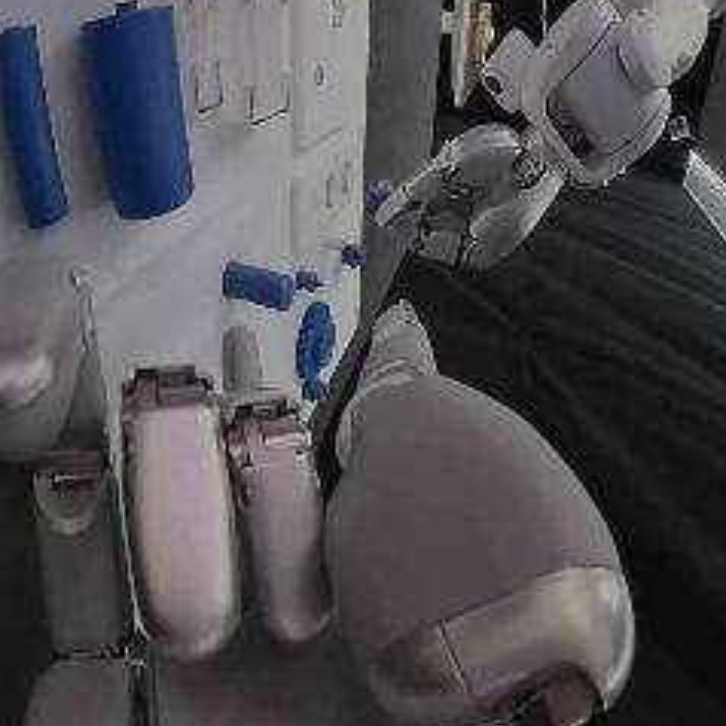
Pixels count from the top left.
The thick cylinder at (x=129, y=59) appears at a camera distance of 106 mm.
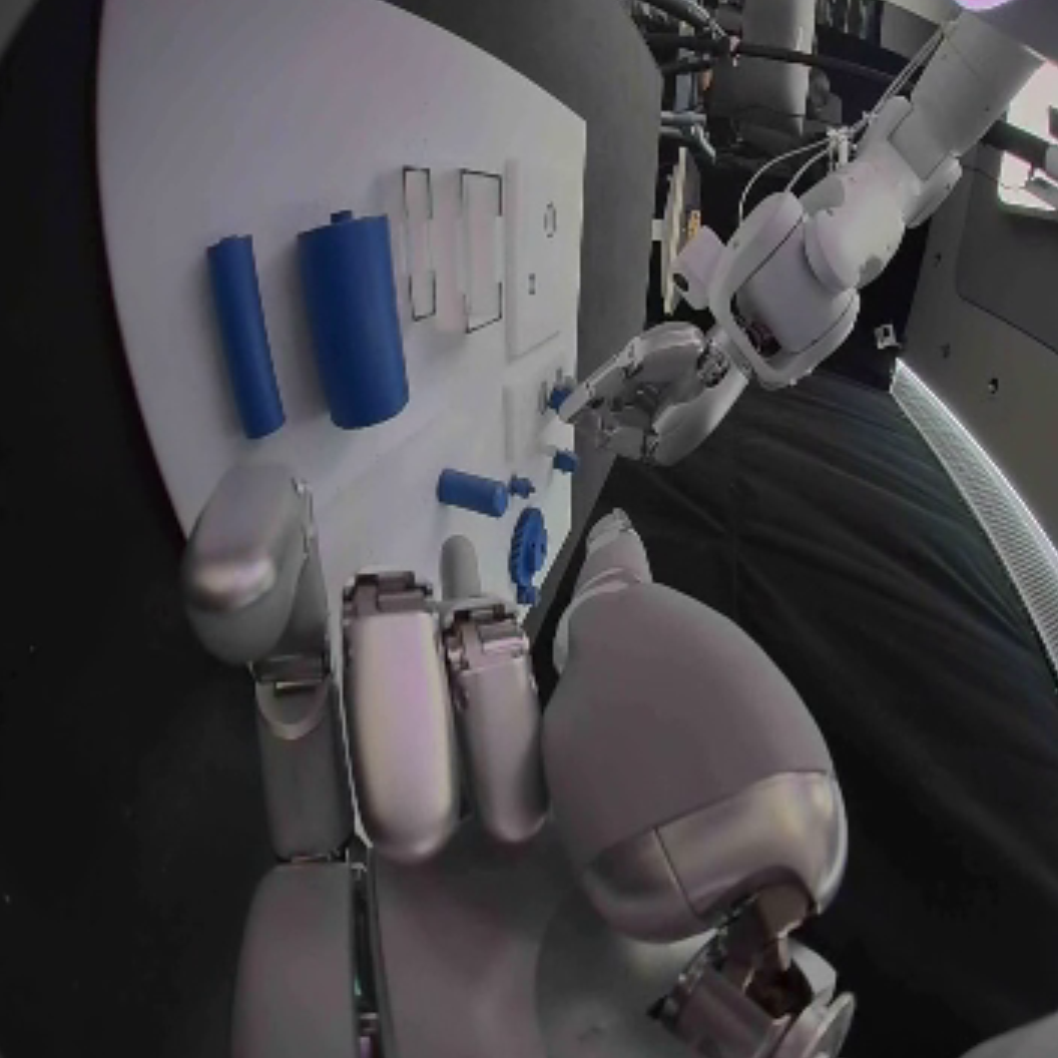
The thick cylinder at (x=350, y=290) appears at a camera distance of 107 mm.
